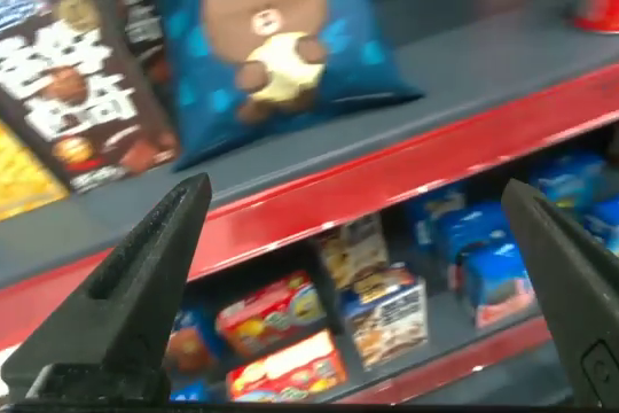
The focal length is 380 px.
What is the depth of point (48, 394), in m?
0.060
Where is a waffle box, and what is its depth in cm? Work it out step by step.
Pixel: (384, 298)
Endpoints: (349, 327), (424, 297)
Size in pixels = √((424 - 349)² + (327 - 297)²) = 81 px
Real size ≈ 11.0 cm
Distance = focal length · real size / size in pixels = 380 · 11.0 / 81 = 51.6 cm
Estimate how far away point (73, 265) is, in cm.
26.6
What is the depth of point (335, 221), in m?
0.278
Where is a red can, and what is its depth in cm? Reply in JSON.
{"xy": [618, 18], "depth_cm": 31.3}
